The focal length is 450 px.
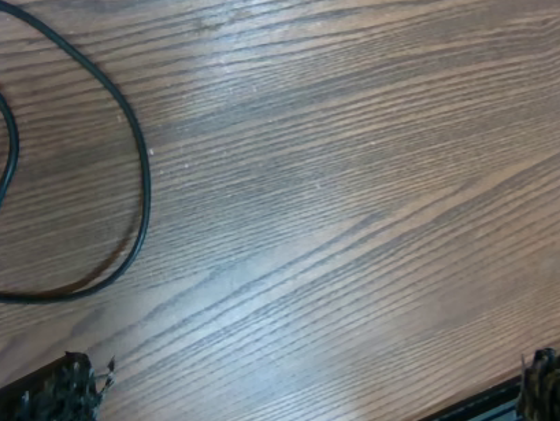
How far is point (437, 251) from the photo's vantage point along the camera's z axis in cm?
31.3

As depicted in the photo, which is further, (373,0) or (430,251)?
(430,251)

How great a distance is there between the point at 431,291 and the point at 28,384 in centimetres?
29.4

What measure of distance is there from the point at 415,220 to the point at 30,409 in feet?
0.856

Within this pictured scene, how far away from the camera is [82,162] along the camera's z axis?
9.45 inches

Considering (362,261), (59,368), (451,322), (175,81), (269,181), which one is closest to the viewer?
(59,368)

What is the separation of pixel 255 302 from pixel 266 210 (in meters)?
0.064

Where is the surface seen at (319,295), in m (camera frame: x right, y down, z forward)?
(0.028, 0.058, 0.303)

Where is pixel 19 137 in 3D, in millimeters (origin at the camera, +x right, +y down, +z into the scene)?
(-127, -36, 229)

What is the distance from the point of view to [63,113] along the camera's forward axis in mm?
230

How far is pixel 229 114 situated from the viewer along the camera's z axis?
248mm

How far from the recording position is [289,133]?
0.259 m

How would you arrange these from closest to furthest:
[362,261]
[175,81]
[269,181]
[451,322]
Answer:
[175,81] < [269,181] < [362,261] < [451,322]

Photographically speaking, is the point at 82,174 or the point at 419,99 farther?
the point at 419,99

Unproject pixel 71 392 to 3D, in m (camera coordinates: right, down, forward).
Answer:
(-0.041, 0.036, 0.090)

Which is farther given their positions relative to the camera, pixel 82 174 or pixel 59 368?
pixel 82 174

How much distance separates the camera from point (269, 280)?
0.290m

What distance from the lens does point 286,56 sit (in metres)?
0.244

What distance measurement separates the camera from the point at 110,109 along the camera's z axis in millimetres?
234

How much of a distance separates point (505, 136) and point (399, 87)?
0.297ft

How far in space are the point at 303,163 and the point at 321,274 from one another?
0.079 meters

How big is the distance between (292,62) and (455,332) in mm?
245

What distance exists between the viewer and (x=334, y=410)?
0.346m
